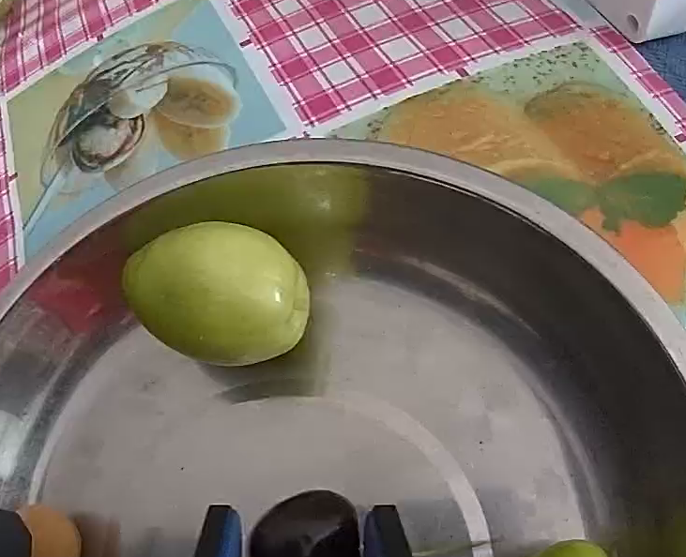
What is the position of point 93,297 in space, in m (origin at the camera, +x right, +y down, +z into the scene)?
(-0.076, 0.004, 0.166)

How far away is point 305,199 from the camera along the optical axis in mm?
161

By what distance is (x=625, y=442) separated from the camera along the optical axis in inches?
5.05

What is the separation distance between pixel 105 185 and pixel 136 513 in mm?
125

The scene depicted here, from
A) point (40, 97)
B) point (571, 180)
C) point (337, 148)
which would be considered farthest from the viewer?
point (40, 97)

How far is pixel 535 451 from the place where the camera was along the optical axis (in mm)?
140

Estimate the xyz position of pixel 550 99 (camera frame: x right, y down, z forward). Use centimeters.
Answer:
(7.4, -6.6, 19.1)

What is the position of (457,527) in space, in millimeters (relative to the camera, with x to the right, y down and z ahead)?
(31, 64, 138)

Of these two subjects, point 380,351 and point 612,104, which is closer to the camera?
point 380,351

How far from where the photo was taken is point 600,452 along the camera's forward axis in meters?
0.13

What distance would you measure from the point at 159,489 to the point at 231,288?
0.07 meters

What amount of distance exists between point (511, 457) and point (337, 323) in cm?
6.2

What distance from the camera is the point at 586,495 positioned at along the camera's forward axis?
13.2cm

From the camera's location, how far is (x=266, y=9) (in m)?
0.23

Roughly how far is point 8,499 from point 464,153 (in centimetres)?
18.7

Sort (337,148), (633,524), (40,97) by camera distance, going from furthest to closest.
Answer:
(40,97) > (337,148) > (633,524)

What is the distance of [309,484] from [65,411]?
3.29 inches

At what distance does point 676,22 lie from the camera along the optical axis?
0.19 meters

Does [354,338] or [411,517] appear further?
[354,338]

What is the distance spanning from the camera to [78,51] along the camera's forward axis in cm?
25.0

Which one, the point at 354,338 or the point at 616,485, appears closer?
the point at 616,485

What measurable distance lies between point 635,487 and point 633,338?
0.04 metres

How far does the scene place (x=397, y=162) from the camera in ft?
0.49
